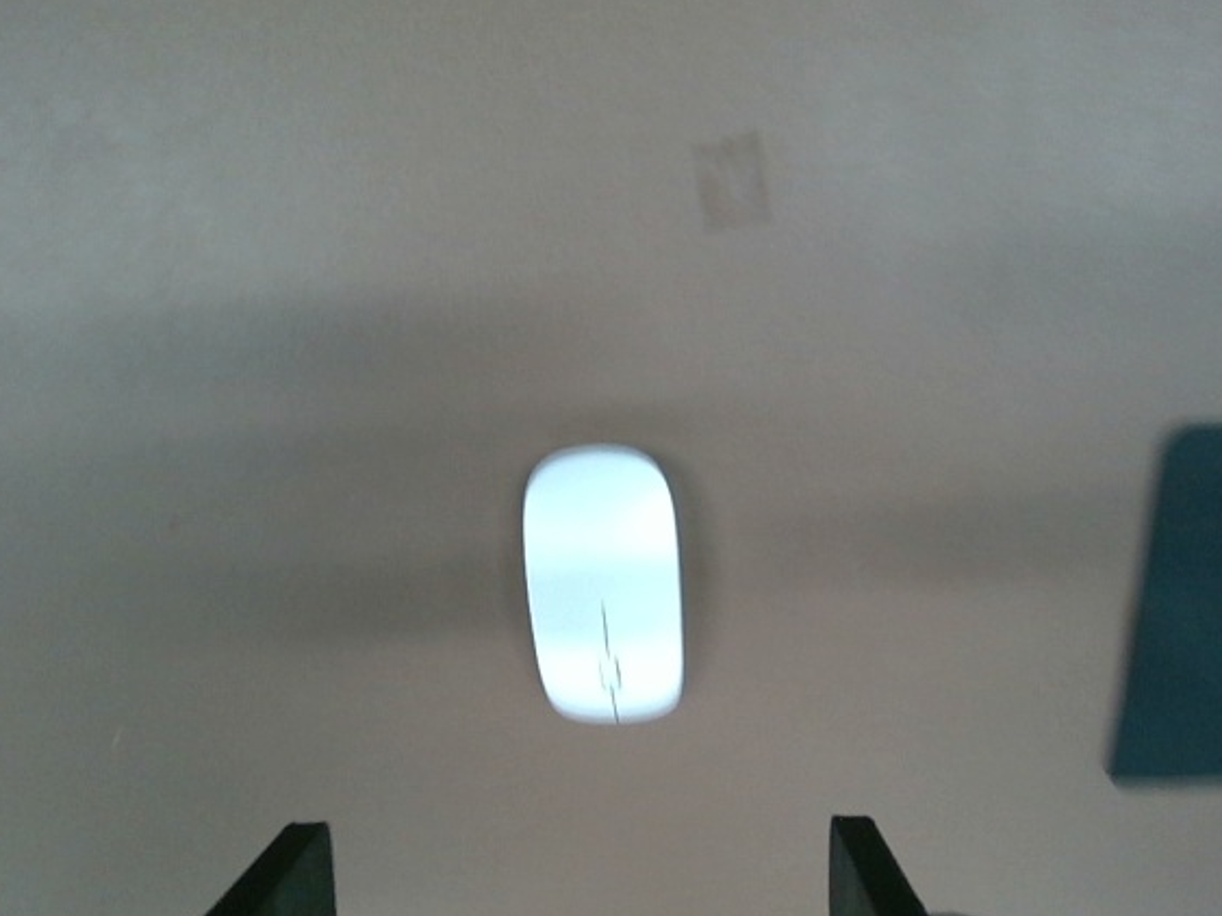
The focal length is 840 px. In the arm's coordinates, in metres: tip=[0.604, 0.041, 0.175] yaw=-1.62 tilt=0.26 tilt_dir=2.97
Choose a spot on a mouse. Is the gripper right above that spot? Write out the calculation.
Mouse: pixel (604, 584)
Going straight down, the gripper lands at: (623, 536)
Gap right in the picture ≈ -0.007 m
Gap up in the picture ≈ -0.019 m
Picture right, in the arm's axes = (cos(yaw), sin(yaw)) = (cos(-1.62), sin(-1.62)) = (-0.049, -0.999)
Picture up, in the arm's axes = (-sin(yaw), cos(yaw)) = (0.999, -0.049)
Move = gap right * picture right + gap up * picture up = -0.007 * (-0.049, -0.999) + (-0.019) * (0.999, -0.049) = (-0.019, 0.008) m
New position = tip + move = (0.604, 0.041) + (-0.019, 0.008) = (0.585, 0.049) m
Length of the move = sqrt((-0.019)^2 + 0.008^2) = 0.021 m
Lined up (within 0.02 m)? 0.021 >= 0.02, so no
